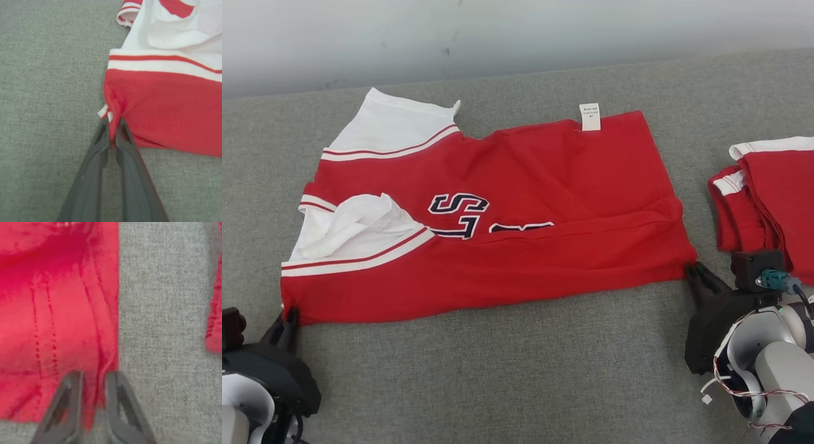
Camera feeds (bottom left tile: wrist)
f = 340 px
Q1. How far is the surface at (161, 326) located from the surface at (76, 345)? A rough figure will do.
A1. about 3 centimetres

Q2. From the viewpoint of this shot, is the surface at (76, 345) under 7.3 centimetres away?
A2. no

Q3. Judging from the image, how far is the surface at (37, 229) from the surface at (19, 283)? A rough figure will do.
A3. about 2 centimetres

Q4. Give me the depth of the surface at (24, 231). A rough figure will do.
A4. about 11 centimetres

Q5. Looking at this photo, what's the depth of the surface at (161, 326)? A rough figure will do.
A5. about 12 centimetres

